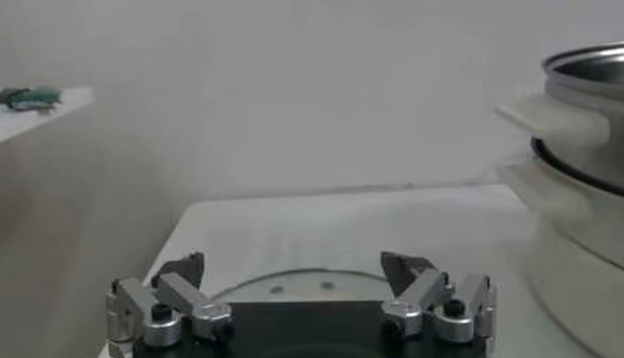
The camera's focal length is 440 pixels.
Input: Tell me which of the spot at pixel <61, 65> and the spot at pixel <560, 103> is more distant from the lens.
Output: The spot at pixel <61, 65>.
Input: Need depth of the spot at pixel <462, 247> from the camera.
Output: 21.3 in.
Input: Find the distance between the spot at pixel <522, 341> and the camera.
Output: 15.7 in.
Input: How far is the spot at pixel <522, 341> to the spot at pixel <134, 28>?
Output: 24.2 in.
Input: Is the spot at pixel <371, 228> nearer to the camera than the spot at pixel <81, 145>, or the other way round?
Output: The spot at pixel <371, 228>.
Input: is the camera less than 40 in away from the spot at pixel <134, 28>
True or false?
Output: True.
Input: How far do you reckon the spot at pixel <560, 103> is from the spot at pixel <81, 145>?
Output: 26.0 in.
